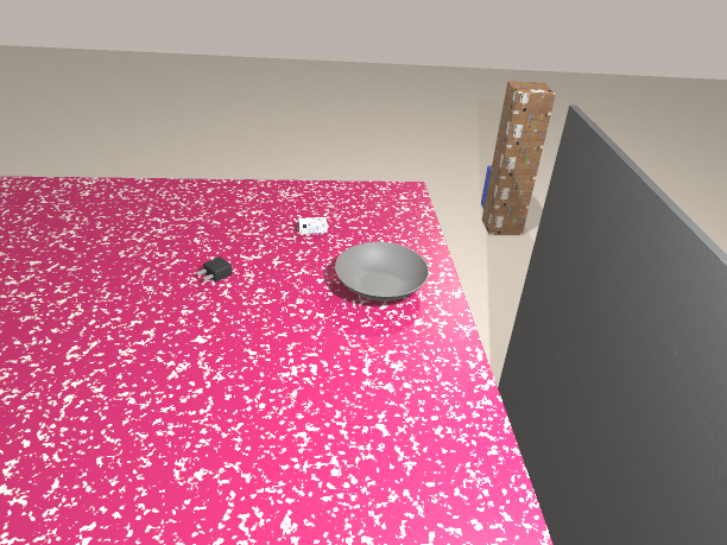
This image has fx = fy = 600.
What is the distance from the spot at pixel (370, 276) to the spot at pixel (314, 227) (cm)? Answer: 20 cm
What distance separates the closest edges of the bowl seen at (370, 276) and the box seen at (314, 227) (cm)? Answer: 13 cm
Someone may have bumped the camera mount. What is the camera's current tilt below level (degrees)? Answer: 36°
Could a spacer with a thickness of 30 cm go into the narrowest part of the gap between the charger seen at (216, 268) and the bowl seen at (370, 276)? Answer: nope
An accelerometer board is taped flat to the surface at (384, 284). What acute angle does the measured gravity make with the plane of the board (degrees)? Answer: 90°
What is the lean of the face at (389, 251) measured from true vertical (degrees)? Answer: 37°
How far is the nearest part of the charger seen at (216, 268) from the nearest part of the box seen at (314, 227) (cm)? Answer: 19 cm
